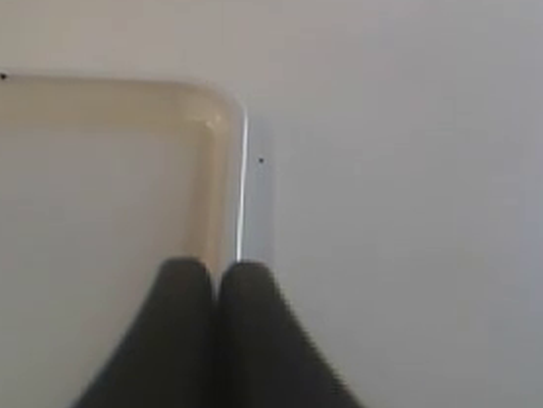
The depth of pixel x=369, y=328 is 33.1 centimeters.
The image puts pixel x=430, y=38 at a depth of 46.8 centimeters.
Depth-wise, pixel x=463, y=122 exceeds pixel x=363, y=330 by 8.8 centimeters.
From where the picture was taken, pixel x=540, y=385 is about 31.9 centimeters away.
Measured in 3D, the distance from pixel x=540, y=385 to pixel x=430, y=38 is 20.2 centimeters.
